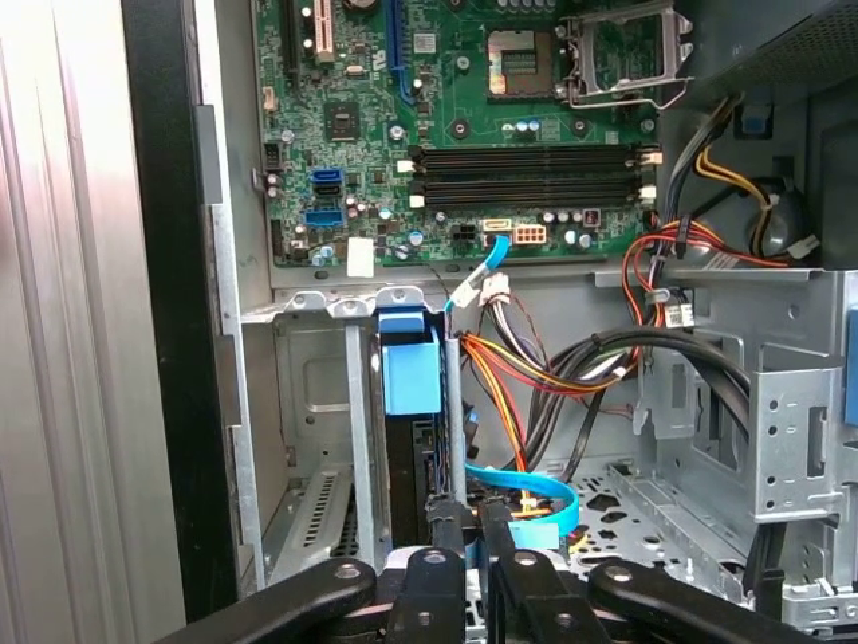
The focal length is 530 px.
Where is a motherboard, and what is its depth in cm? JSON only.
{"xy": [424, 134], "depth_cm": 33.1}
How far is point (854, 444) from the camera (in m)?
0.212
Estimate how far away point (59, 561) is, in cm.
36.5
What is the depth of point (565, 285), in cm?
36.4
